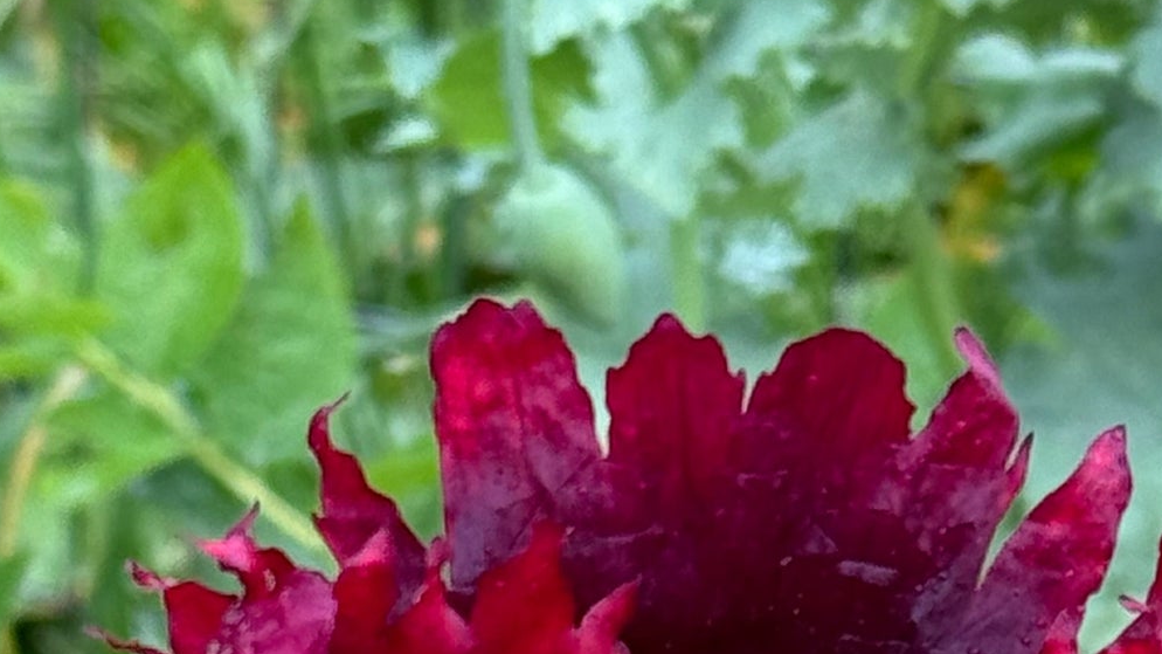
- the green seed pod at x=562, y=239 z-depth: 16.2 in
